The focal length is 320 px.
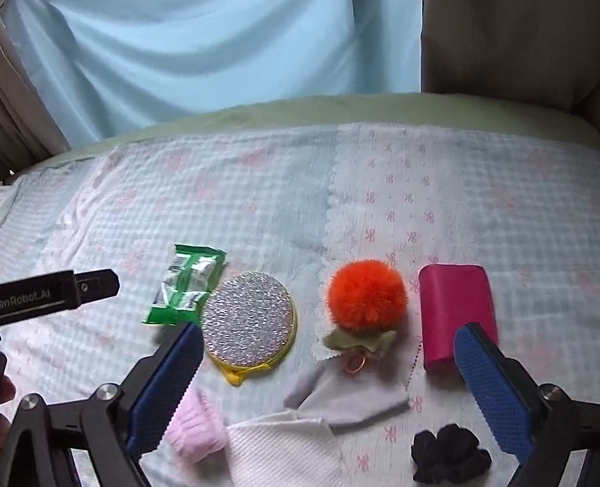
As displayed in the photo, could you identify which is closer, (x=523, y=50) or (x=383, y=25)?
(x=523, y=50)

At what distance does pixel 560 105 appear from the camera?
0.41 meters

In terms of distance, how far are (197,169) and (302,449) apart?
0.42 meters

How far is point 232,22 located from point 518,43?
63.0 centimetres

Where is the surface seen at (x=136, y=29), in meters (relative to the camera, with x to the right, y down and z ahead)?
(-0.456, -0.567, 0.623)

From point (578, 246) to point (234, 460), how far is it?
445 mm

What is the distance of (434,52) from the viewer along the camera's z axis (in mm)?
469

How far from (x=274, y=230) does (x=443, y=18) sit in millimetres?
460

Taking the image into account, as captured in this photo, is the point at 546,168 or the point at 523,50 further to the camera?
the point at 523,50

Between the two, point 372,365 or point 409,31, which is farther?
point 409,31

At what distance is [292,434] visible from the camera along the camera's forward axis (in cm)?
24.9

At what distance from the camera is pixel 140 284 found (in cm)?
38.3

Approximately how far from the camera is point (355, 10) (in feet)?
1.88

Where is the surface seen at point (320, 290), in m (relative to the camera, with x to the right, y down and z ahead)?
(0.021, 0.049, 0.329)

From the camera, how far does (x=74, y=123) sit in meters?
0.89

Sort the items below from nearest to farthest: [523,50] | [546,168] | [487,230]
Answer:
1. [487,230]
2. [546,168]
3. [523,50]

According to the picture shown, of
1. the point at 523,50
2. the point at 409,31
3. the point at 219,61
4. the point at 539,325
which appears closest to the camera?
the point at 539,325

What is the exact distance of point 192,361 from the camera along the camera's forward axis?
0.333 ft

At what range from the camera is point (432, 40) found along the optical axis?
453 mm

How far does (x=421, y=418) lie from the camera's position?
9.16 inches

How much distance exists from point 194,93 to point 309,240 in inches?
26.32

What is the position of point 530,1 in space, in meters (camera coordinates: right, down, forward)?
(0.367, -0.398, 0.295)

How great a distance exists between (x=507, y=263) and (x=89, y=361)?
0.53 m
